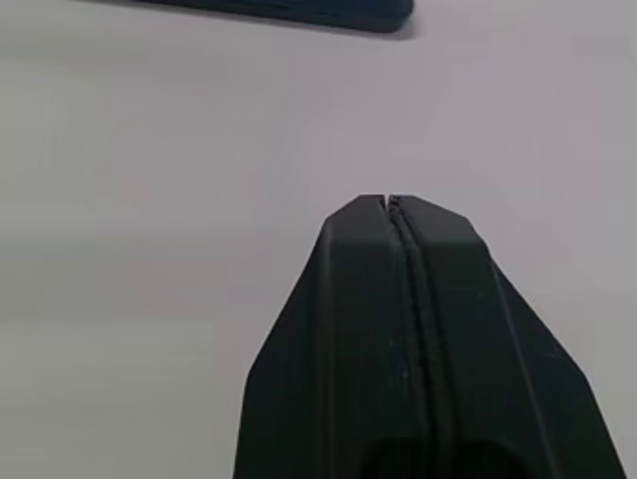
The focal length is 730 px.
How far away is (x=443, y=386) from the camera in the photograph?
64 millimetres

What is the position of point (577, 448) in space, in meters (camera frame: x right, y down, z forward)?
(0.022, 0.018, 0.062)

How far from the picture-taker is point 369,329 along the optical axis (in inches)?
2.65

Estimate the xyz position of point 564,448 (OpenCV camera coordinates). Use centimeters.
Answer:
(2.0, 1.7, 6.2)

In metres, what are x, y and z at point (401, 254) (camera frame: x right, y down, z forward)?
(0.008, 0.001, 0.075)

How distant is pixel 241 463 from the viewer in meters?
0.063

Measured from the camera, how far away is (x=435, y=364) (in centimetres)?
6.5

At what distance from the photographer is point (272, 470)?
0.061 meters

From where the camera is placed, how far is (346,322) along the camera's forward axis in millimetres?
68

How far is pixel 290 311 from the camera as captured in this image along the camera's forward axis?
7.5cm

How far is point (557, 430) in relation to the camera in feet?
0.206

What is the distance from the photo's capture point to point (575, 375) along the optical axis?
69mm
